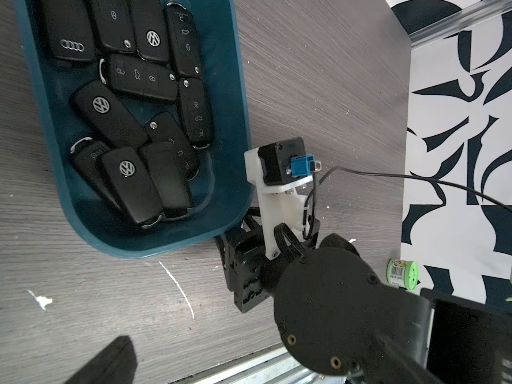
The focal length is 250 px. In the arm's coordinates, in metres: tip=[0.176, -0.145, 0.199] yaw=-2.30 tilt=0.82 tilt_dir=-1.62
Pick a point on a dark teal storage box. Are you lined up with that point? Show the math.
Dark teal storage box: pixel (221, 189)
Spot straight below the gripper: (121, 269)
Error right in the picture ≈ 0.101 m
Error up in the picture ≈ 0.076 m
Picture right, in the arm's axes = (cos(yaw), sin(yaw)) = (cos(-2.30), sin(-2.30)) = (-0.666, -0.746)
Picture up, in the arm's axes = (-sin(yaw), cos(yaw)) = (0.746, -0.666)
Move = error right × picture right + error up × picture up = 0.101 × (-0.666, -0.746) + 0.076 × (0.746, -0.666) = (-0.011, -0.126) m
New position = tip + move = (0.176, -0.145) + (-0.011, -0.126) = (0.165, -0.271) m
Length of the move = √((-0.011)² + (-0.126)²) = 0.126 m
Lined up (within 0.02 m)? 0.126 ≥ 0.02, so no
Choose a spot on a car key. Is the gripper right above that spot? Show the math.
Car key: pixel (94, 101)
Spot straight below the gripper: (121, 269)
Error right in the picture ≈ -0.027 m
Error up in the picture ≈ 0.137 m
Picture right, in the arm's axes = (cos(yaw), sin(yaw)) = (cos(-2.30), sin(-2.30)) = (-0.666, -0.746)
Picture up, in the arm's axes = (-sin(yaw), cos(yaw)) = (0.746, -0.666)
Move = error right × picture right + error up × picture up = -0.027 × (-0.666, -0.746) + 0.137 × (0.746, -0.666) = (0.120, -0.071) m
New position = tip + move = (0.176, -0.145) + (0.120, -0.071) = (0.296, -0.216) m
Length of the move = √(0.120² + (-0.071)²) = 0.139 m
Lined up (within 0.02 m)? 0.139 ≥ 0.02, so no
